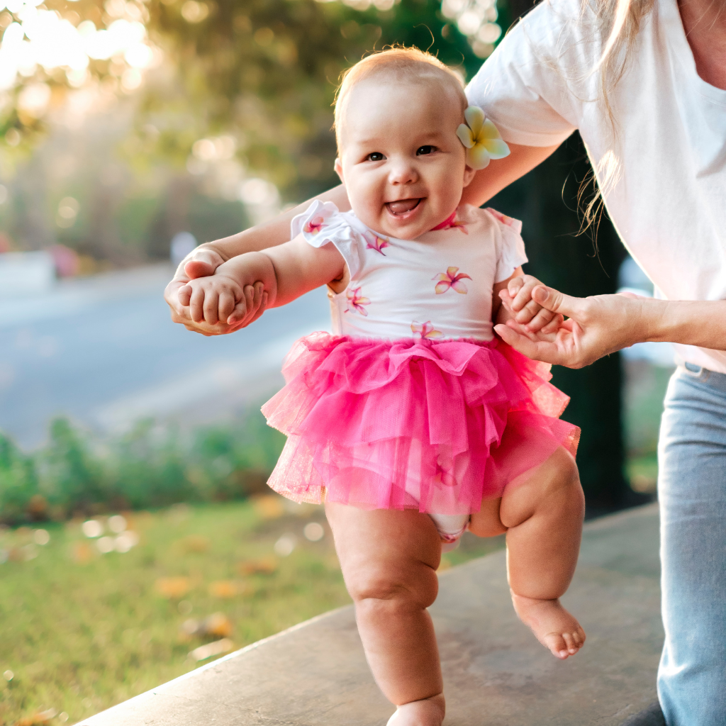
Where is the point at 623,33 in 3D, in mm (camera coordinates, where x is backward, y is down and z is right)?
(-1532, -655, 518)

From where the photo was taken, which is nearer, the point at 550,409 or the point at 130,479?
the point at 550,409

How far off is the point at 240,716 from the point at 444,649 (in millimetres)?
641

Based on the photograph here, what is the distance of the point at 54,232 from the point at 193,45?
4.18 metres

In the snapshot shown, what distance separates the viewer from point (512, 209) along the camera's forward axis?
11.9ft

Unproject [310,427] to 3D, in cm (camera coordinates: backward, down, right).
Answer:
(-143, 12, -10)

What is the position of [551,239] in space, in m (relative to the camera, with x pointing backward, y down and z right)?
(-3.58, -0.57, 0.88)

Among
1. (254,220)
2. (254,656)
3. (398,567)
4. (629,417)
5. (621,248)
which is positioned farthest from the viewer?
(254,220)

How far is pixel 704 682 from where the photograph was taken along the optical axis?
1.68 meters

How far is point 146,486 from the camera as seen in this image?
15.5 feet

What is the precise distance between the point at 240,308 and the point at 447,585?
5.34ft

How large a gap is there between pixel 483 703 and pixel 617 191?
4.10 ft

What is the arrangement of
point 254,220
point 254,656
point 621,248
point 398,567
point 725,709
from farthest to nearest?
point 254,220 → point 621,248 → point 254,656 → point 725,709 → point 398,567

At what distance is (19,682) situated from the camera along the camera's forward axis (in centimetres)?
246

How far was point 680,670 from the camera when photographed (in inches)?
67.9

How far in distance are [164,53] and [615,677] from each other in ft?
13.2

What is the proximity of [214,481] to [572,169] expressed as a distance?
287cm

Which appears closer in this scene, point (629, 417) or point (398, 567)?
point (398, 567)

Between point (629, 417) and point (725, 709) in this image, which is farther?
point (629, 417)

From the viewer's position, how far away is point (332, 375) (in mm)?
1469

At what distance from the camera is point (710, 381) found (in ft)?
5.65

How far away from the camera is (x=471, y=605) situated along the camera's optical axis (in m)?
2.44

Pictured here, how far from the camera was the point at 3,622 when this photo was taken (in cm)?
297
